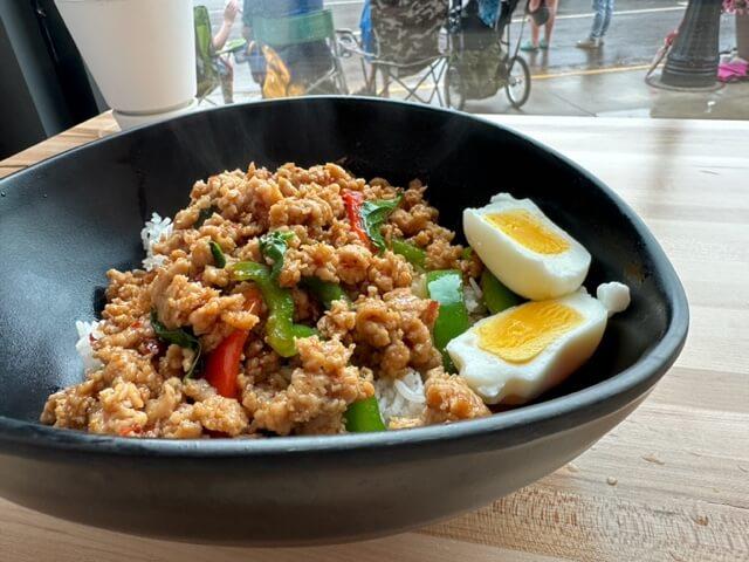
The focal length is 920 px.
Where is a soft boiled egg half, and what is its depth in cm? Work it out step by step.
Position in the image: (529, 347)
Opposite edges: (461, 376), (607, 313)
Size in pixels = √((607 − 461)² + (376 − 313)²) = 159 px
Actual size ≈ 5.1 cm
Distance = focal length × actual size ÷ size in pixels = 920 × 5.1 ÷ 159 = 29.5 cm
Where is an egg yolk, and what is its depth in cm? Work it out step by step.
Position in the image: (527, 330)
Opposite edges: (479, 345), (579, 313)
Size in pixels = √((579 − 479)² + (345 − 313)²) = 105 px
Actual size ≈ 3.5 cm
Distance = focal length × actual size ÷ size in pixels = 920 × 3.5 ÷ 105 = 30.7 cm
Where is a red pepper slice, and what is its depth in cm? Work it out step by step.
Position in the image: (226, 364)
Opposite edges: (219, 393), (235, 330)
Size in pixels = √((235 − 219)² + (393 − 330)²) = 65 px
Actual size ≈ 2.1 cm
Distance = focal length × actual size ÷ size in pixels = 920 × 2.1 ÷ 65 = 29.7 cm
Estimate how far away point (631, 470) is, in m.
0.284
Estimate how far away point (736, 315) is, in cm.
34.1
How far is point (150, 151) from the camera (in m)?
0.368
